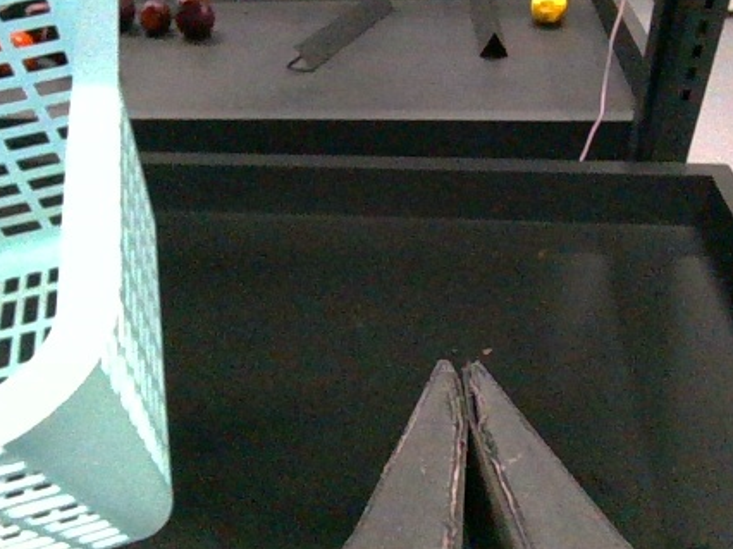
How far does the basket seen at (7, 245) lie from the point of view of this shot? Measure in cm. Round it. 45
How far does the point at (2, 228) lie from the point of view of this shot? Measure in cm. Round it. 44
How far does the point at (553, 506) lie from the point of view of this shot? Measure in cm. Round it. 7
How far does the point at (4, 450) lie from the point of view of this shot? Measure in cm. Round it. 18
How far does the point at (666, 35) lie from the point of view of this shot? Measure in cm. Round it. 69
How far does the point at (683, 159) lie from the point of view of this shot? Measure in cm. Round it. 76
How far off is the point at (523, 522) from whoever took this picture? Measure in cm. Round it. 7
